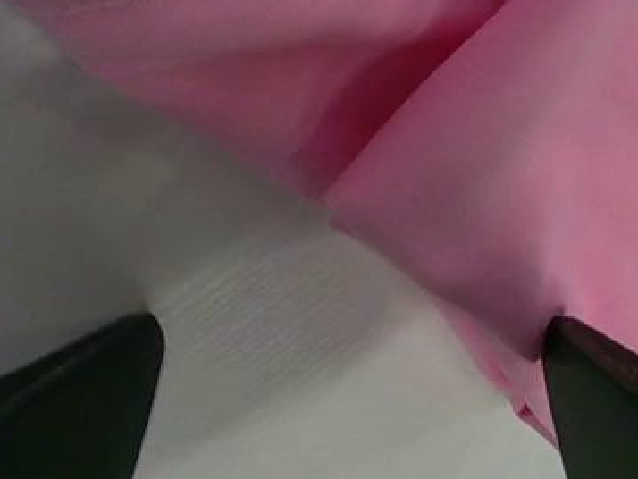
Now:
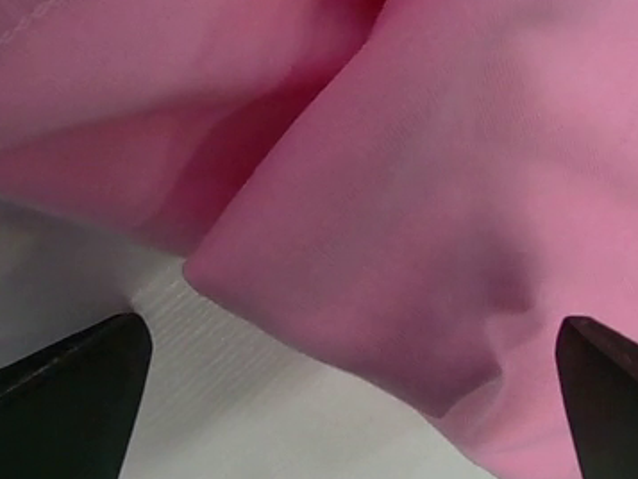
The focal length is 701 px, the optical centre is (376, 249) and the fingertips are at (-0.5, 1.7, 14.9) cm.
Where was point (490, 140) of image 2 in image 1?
[614, 99]
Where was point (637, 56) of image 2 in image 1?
out of view
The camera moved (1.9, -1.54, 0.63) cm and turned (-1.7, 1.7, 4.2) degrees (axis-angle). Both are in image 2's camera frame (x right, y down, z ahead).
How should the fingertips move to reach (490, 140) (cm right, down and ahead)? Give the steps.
In image 1: (614, 99)
Lens distortion: small
With the camera's turn undone = (614, 99) rotated by (1.7, -1.7, -4.2) degrees = (580, 62)
Disparity in x = 580 − 490 = 90 px
Pixels from centre = 580 − 376 = 204 px
Depth = (focal length × move right − pixels from centre × move ahead) / disparity = (701 × 1.9 − 204 × 0.63) / 90 = (1331.9 − 128.52) / 90 = 1203.38 / 90 = 13.4 cm
Right of the camera = (x − centre x) × depth / focal length = (490 − 376) × 13.4 / 701 = 2.2 cm
Down from the camera = (y − centre y) × depth / focal length = (140 − 249) × 13.4 / 701 = -2.1 cm
From the fingertips = (right, down, depth) − fingertips = (2.2, -2.1, 13.4) − (-0.5, 1.7, 14.9) = (2.7, -3.8, -1.5) cm
Would the fingertips close on that exact spot? no
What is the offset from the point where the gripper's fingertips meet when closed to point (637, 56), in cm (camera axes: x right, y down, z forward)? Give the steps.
In image 1: out of view, so can't triangulate
Depth by eye ≈ 13.7 cm
Right of the camera = (x − centre x) × depth / focal length = (637 − 376) × 13.7 / 701 = 5.1 cm
Down from the camera = (y − centre y) × depth / focal length = (56 − 249) × 13.7 / 701 = -3.8 cm
From the fingertips = (right, down, depth) − fingertips = (5.1, -3.8, 13.7) − (-0.5, 1.7, 14.9) = (5.6, -5.5, -1.2) cm
Would the fingertips close on that exact spot? no
